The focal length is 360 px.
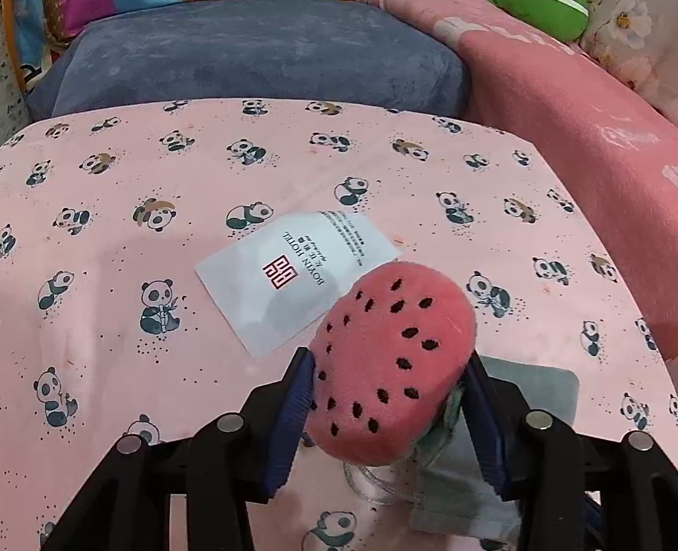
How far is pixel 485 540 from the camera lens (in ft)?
0.455

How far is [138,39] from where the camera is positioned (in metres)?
0.407

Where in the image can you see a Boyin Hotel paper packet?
(294,276)

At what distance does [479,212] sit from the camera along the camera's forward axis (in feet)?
0.922

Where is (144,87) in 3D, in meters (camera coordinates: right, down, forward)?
(-0.254, -0.229, 0.359)

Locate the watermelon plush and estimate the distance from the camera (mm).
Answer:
(391, 364), 101 mm

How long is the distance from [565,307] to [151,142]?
0.375m

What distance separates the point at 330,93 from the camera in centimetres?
48.9

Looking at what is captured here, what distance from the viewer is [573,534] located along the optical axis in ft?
0.128

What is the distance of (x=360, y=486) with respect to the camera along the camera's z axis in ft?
0.505

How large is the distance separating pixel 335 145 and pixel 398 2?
2.127ft

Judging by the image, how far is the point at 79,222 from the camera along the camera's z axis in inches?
8.56

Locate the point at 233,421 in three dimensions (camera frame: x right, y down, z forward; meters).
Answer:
(-0.027, 0.036, 0.081)

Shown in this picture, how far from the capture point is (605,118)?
1.325ft

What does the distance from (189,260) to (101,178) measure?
129 mm

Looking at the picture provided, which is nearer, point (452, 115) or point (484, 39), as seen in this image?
point (484, 39)

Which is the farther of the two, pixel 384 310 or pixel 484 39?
pixel 484 39

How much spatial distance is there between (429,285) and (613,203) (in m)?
0.455
